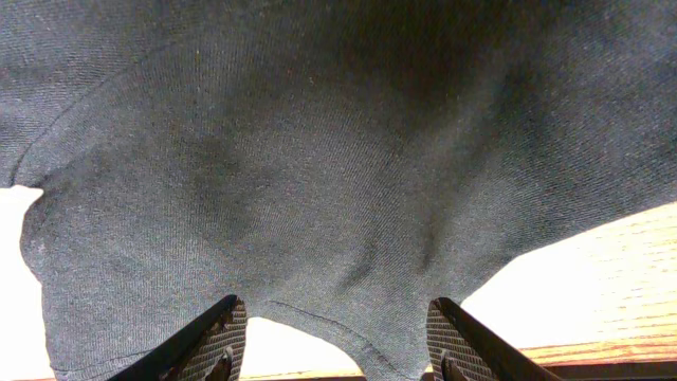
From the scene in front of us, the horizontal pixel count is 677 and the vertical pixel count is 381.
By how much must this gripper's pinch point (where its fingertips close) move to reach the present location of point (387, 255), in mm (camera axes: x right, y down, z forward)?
(19, -11, 27)

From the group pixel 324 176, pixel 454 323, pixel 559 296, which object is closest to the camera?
pixel 454 323

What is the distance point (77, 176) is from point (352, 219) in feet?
0.293

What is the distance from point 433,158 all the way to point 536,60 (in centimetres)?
3.4

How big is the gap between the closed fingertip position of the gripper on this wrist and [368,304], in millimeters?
49

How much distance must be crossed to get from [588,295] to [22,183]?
0.207m

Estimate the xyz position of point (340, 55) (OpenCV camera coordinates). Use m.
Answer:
(0.001, -0.031, 0.079)

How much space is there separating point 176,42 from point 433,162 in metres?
0.073

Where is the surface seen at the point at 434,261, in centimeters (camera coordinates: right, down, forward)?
(3.6, 2.6, 12.4)

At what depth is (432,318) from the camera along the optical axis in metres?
0.091

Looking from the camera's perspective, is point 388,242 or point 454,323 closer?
point 454,323

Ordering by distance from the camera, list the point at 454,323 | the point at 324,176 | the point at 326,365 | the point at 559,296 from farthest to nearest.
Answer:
1. the point at 326,365
2. the point at 559,296
3. the point at 324,176
4. the point at 454,323

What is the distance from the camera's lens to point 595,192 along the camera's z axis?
8.9 centimetres

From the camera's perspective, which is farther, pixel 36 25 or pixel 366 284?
pixel 366 284

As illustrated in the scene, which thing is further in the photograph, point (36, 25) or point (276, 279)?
point (276, 279)

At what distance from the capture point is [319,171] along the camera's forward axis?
0.338 feet

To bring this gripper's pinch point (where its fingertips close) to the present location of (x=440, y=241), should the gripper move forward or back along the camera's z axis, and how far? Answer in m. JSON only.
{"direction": "forward", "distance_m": 0.023}

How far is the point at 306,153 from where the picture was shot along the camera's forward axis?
0.099 m

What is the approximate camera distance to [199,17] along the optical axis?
0.253ft

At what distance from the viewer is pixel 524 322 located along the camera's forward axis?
14.1 centimetres

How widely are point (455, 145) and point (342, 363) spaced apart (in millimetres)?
142

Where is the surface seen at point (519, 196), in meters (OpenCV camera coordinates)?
(0.052, 0.002, 0.097)

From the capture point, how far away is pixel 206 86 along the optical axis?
3.47 inches

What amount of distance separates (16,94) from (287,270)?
0.099m

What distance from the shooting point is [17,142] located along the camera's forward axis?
0.351ft

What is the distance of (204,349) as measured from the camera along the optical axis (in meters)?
0.067

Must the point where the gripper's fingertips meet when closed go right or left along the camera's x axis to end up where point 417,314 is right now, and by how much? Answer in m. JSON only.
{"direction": "right", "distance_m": 0.033}
